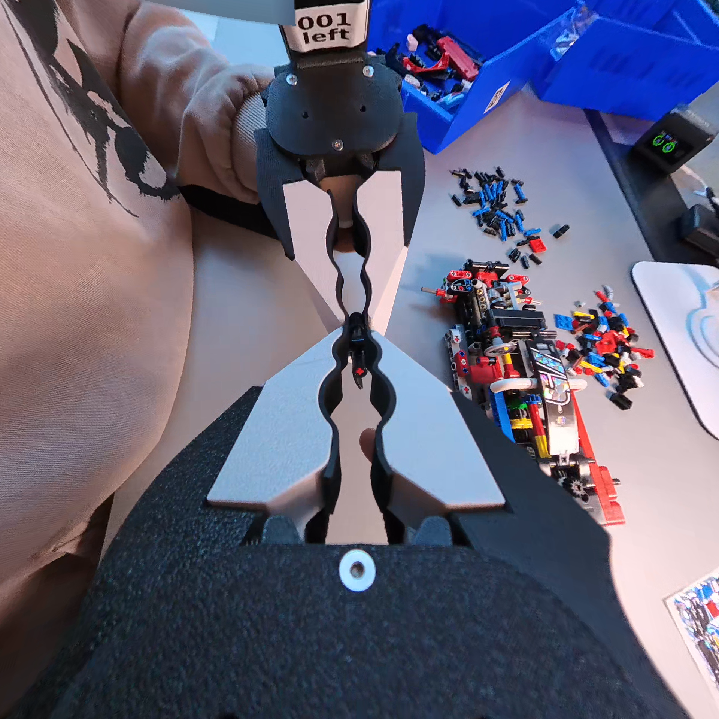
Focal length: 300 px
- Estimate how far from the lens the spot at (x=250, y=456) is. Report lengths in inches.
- 2.9 inches
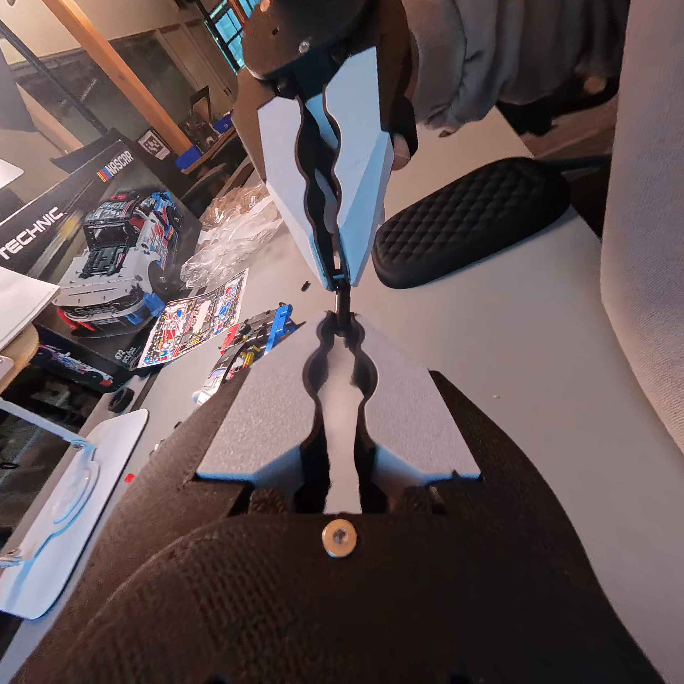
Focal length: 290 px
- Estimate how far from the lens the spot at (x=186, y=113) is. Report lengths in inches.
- 185.6 inches
